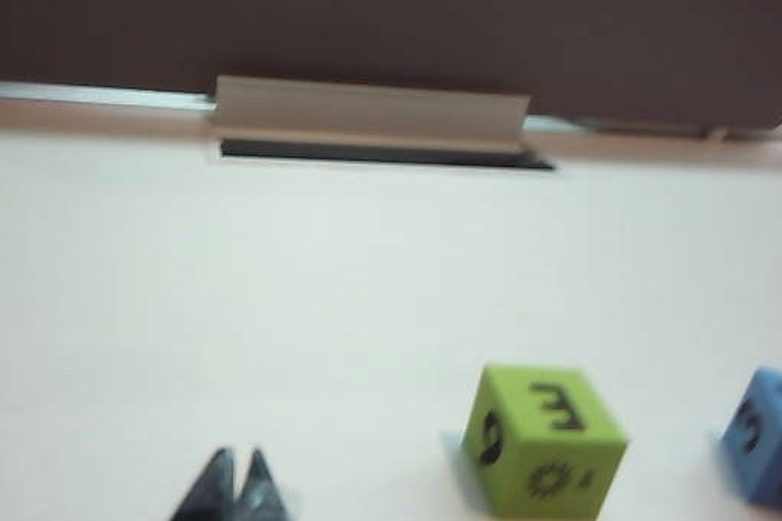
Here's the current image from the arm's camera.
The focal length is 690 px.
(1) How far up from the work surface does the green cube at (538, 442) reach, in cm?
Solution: 5.1 cm
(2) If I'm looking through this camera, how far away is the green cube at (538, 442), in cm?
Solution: 30.9 cm
